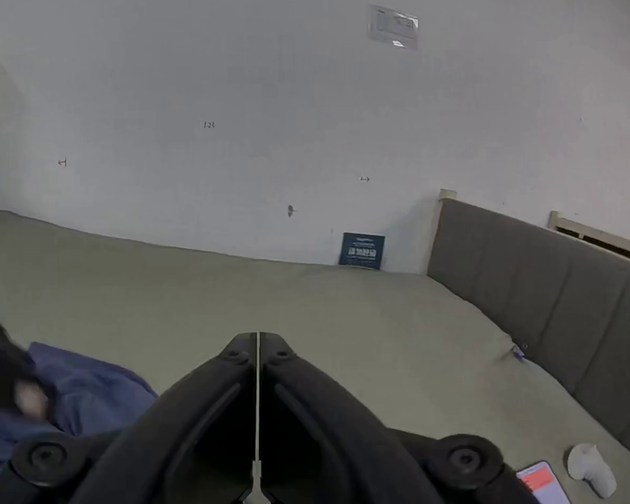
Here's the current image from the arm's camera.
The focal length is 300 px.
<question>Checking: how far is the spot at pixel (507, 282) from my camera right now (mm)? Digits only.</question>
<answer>729</answer>
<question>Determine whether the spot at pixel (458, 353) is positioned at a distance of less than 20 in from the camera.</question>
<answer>No.</answer>
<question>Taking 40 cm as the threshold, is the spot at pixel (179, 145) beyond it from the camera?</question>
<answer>Yes.</answer>
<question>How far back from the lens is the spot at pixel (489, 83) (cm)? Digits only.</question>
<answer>109.2</answer>
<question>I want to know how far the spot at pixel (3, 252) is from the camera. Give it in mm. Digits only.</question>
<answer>585</answer>
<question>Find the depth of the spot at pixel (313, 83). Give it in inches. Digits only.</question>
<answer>38.6</answer>
